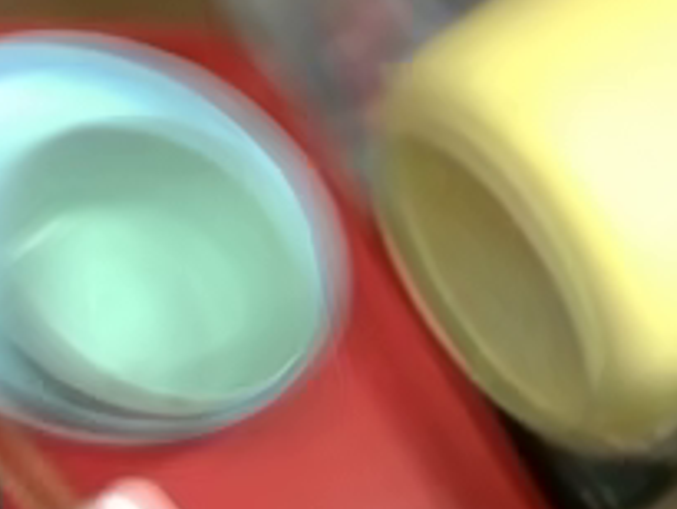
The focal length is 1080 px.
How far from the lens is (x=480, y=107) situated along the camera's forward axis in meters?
0.127

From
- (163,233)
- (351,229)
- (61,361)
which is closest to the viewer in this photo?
(61,361)

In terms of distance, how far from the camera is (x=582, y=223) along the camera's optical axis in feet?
0.388

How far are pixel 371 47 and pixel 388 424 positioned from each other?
176mm

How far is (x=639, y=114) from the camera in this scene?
0.120 metres

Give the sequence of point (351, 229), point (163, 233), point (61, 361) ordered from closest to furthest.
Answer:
point (61, 361) → point (163, 233) → point (351, 229)

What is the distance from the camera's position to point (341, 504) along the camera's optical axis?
431 millimetres

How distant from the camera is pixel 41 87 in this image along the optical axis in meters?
0.462

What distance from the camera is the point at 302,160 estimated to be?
1.709ft

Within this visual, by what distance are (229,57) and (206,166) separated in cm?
8.0

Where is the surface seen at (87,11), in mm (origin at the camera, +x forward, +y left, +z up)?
(521, 116, 115)

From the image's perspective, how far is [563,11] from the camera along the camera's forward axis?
131 mm

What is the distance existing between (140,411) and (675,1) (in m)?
0.307

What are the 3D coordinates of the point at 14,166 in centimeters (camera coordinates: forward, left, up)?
(44.0, 12.3, 3.5)

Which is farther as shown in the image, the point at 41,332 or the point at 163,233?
the point at 163,233

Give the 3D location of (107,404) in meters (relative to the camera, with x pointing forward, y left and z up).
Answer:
(0.397, 0.077, -0.050)

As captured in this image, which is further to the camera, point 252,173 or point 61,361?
point 252,173

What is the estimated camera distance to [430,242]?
15.3cm

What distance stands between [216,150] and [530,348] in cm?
35.6

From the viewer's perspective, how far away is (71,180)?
0.448 metres

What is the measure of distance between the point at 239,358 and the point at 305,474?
2.01 inches

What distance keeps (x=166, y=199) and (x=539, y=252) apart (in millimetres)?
353
